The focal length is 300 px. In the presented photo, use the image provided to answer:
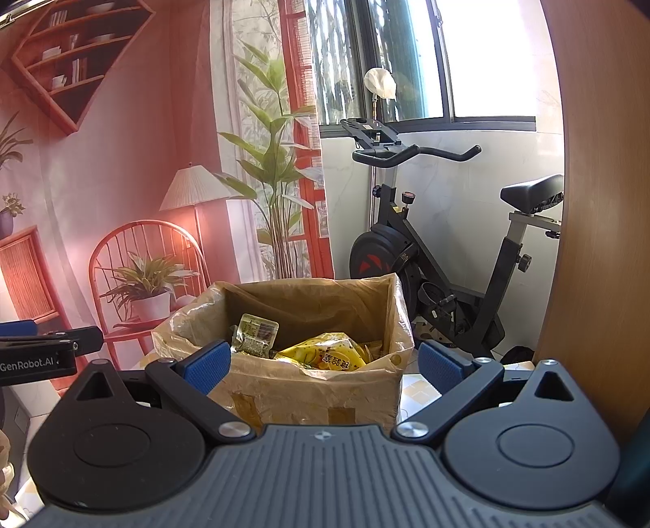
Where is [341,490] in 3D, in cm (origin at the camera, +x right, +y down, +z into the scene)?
(0.3, 3.4, 3.7)

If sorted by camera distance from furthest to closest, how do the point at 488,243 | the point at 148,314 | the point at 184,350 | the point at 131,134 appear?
the point at 488,243 > the point at 148,314 > the point at 131,134 > the point at 184,350

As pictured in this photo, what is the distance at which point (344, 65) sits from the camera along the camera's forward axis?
1.528 m

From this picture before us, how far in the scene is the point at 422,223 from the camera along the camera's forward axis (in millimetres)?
1444

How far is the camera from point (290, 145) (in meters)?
1.008

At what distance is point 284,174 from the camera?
1025 millimetres

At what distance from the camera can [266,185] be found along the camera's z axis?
1.002 metres

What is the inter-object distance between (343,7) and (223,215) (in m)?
1.580

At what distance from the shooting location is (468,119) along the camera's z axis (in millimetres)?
1155

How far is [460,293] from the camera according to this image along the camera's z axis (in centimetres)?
101.5

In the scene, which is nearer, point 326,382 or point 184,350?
point 326,382

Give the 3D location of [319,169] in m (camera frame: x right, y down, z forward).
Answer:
(-0.011, -0.368, 1.096)

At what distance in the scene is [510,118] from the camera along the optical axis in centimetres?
98.2

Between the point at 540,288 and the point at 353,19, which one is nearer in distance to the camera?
the point at 540,288

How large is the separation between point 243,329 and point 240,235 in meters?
0.616

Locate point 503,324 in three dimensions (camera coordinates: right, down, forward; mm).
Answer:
(796, 247, 1144)

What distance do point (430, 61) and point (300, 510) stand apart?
5.686 feet

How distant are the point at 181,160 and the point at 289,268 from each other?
553mm

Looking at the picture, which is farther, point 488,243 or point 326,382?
point 488,243

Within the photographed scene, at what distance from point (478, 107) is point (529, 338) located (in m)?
1.045

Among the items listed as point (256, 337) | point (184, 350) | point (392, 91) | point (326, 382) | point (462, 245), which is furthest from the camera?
point (392, 91)

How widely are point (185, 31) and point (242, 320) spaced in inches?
36.58

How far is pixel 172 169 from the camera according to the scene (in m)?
0.813
